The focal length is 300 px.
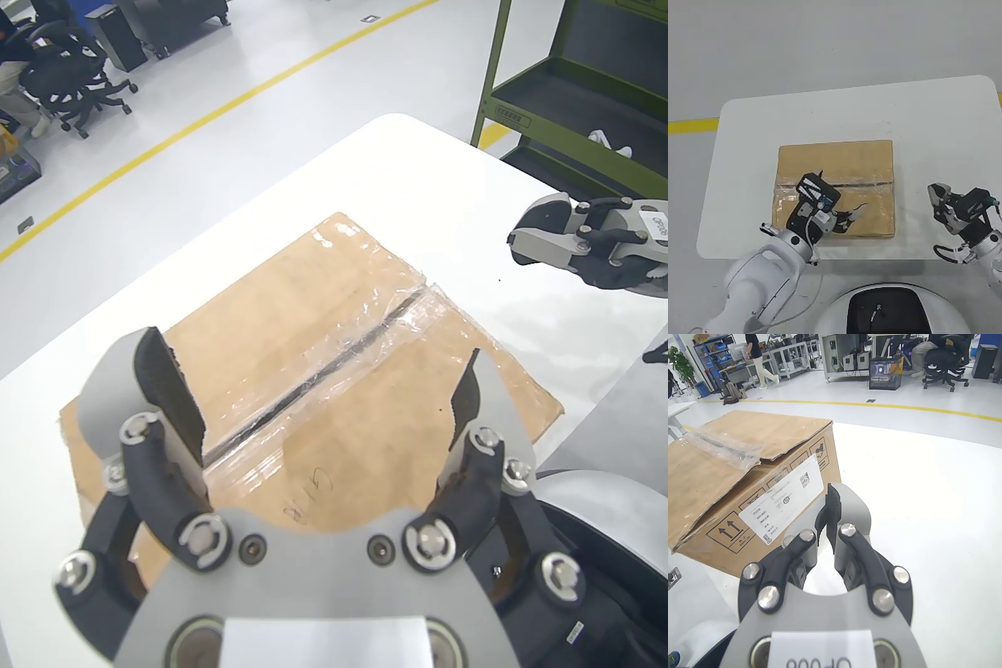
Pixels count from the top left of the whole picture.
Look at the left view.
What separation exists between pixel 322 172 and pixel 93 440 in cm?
59.7

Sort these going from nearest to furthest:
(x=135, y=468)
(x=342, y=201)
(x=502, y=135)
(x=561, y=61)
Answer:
(x=135, y=468) → (x=342, y=201) → (x=561, y=61) → (x=502, y=135)

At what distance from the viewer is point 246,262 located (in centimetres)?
49.9

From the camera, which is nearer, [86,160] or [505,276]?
[505,276]

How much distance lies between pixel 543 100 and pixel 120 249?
186.8 centimetres

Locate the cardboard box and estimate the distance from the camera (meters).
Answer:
(281, 298), 0.263 meters

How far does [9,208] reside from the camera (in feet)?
6.13

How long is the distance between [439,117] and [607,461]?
1731 millimetres

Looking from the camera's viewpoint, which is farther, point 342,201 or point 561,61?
point 561,61

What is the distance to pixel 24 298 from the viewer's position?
1454 mm

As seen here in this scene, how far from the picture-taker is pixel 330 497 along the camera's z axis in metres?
0.19

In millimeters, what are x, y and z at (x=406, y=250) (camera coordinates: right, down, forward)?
(111, -127, 463)

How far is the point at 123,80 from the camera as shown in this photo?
254.6 centimetres

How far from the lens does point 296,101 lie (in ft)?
6.24

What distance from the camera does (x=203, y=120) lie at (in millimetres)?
1977

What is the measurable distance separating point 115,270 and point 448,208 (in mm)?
1605

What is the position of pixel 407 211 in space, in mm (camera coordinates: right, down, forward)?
(120, -200, 497)

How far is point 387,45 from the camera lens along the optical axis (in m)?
2.10
